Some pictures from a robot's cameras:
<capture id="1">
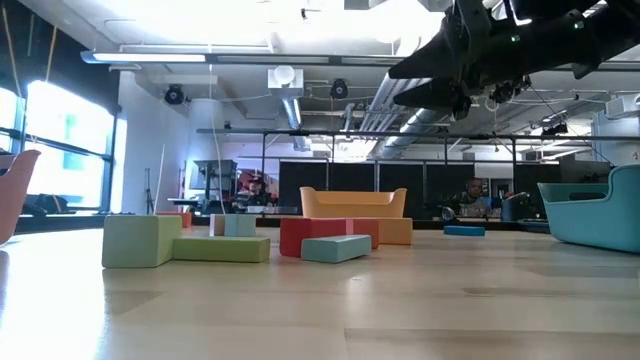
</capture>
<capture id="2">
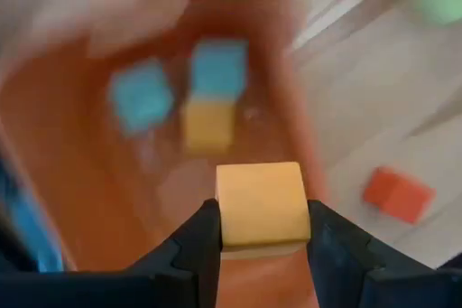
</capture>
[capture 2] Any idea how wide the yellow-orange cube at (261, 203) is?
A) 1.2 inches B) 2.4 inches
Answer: A
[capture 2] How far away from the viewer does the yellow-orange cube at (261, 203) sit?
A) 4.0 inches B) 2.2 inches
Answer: A
